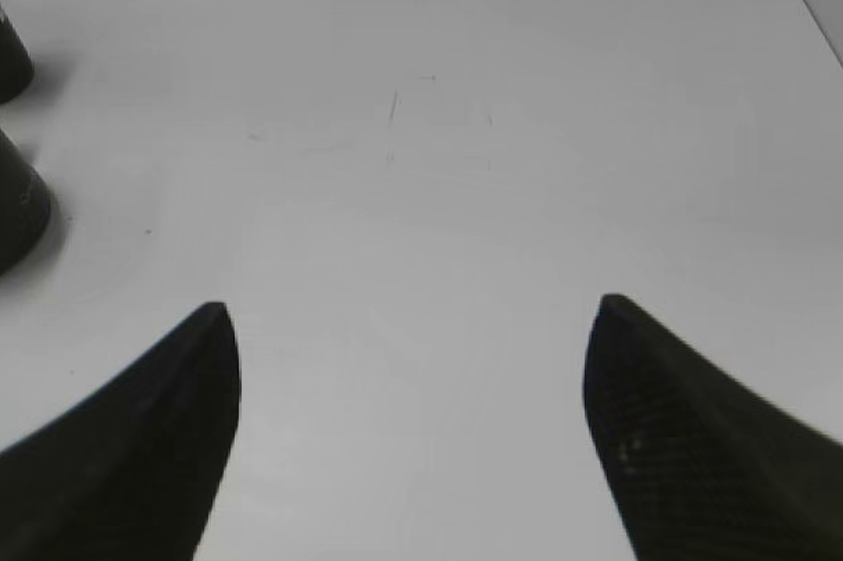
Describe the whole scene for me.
A mostly empty, pale surface with a few small dark marks and scratches fills the view. Two dark gripper fingers reach in from the bottom corners. Two dark, rounded objects are partly visible at the left edge.

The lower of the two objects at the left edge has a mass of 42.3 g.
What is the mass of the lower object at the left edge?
Its mass is 42.3 g.

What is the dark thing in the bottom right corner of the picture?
A gripper finger.

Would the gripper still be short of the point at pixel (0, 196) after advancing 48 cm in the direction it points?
nope

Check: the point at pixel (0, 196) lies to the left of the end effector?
yep

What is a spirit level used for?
It is used to check whether a surface is level or upright.

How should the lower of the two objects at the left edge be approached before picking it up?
Slowly, without bumping its neighbour.

